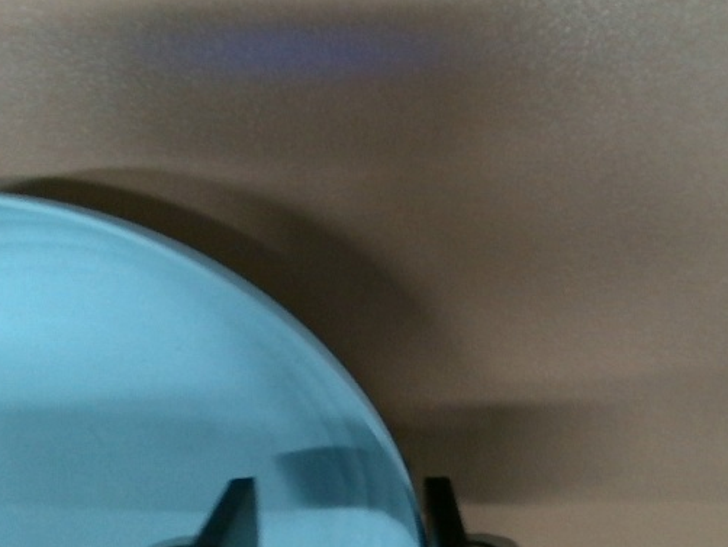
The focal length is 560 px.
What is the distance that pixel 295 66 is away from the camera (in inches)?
4.91

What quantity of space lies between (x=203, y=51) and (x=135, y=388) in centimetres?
9.0

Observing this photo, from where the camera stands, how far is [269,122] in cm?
13.0

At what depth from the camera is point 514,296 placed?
0.137 m

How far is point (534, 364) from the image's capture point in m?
0.143

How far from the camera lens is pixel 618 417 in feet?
0.475

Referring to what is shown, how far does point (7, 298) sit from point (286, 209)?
0.257ft

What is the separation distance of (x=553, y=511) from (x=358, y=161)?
114mm

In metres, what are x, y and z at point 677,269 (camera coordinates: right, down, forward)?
(0.073, -0.001, 0.129)

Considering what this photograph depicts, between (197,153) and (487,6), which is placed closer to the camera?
(487,6)

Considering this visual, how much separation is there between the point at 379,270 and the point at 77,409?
9.6 cm

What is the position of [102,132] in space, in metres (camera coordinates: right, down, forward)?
(-0.061, -0.033, 0.134)

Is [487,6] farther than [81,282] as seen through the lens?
No

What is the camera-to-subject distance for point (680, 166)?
0.120m

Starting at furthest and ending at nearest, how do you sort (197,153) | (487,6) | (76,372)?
(76,372) > (197,153) > (487,6)

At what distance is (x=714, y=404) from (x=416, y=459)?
3.16 inches

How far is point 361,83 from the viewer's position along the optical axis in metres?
0.125

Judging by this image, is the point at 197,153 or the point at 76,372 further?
the point at 76,372

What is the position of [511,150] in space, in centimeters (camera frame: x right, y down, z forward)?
(3.3, -2.7, 12.5)

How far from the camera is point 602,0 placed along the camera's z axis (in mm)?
111

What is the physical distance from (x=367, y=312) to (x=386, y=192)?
32 mm

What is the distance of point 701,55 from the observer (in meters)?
0.112

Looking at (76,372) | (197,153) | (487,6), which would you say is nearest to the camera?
(487,6)
